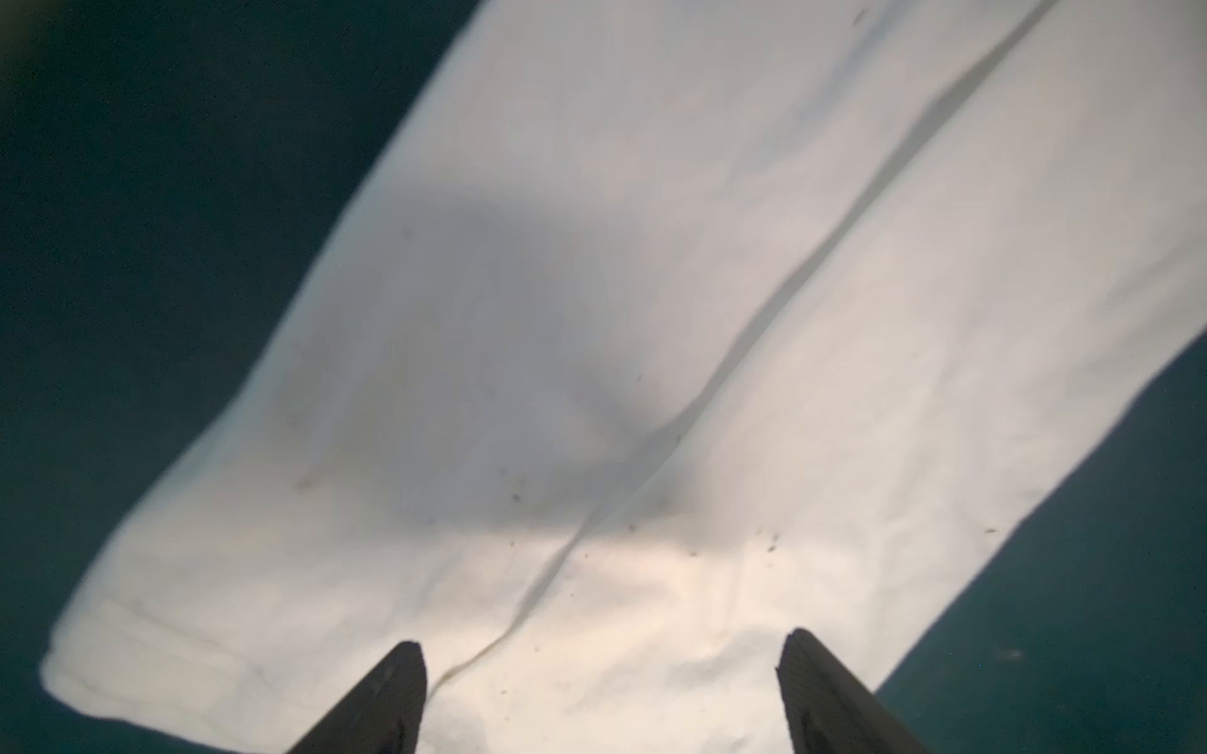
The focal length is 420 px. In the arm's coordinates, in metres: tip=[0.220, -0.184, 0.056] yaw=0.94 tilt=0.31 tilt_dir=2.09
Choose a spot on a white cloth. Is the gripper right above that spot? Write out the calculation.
White cloth: at (752, 281)
Spot straight below the gripper: (569, 528)
Error right in the image ~ 0.054 m
Error up in the image ~ 0.075 m
Image right, in the arm's axes = (cos(yaw), sin(yaw)) = (cos(0.94), sin(0.94)) = (0.590, 0.808)
Image up, in the arm's axes = (-sin(yaw), cos(yaw)) = (-0.808, 0.590)
Move = error right * image right + error up * image up = 0.054 * (0.590, 0.808) + 0.075 * (-0.808, 0.590) = (-0.029, 0.088) m
Goal = tip + move = (0.220, -0.184) + (-0.029, 0.088) = (0.191, -0.096) m
Length of the move = sqrt((-0.029)**2 + 0.088**2) = 0.093 m
Lined up (within 0.02 m)? 0.093 >= 0.02, so no
